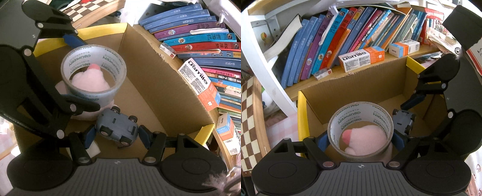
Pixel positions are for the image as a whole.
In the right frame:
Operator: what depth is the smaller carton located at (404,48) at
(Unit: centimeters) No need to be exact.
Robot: 35 centimeters
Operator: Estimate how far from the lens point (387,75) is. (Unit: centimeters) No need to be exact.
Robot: 23 centimeters
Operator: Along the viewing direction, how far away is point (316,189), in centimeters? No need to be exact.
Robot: 4 centimeters
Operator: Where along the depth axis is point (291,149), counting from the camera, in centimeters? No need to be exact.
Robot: 7 centimeters
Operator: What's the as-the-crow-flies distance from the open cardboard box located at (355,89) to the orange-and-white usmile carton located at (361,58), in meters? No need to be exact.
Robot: 0.15 meters
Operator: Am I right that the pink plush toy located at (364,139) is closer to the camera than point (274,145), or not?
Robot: yes
